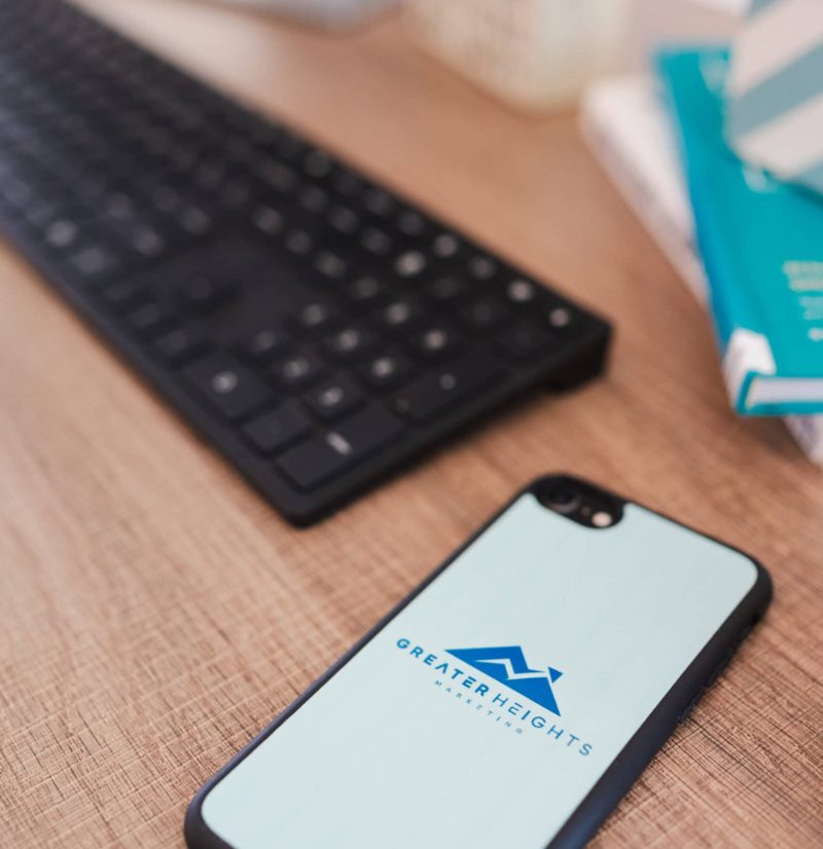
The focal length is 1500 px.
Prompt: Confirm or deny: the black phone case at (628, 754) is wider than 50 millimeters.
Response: Yep.

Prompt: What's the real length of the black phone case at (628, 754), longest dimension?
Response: Approx. 131 millimeters.

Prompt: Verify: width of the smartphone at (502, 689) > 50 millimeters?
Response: Yep.

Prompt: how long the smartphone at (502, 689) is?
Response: Approx. 139 millimeters.

